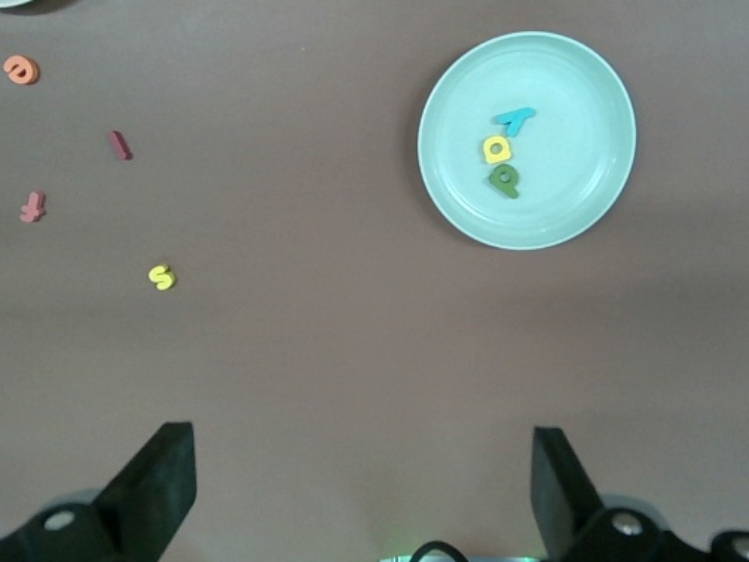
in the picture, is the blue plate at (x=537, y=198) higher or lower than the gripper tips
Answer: higher
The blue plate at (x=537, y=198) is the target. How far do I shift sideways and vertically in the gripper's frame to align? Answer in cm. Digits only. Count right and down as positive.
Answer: 14.1, -4.4
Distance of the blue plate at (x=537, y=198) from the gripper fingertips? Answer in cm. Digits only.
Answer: 42.7
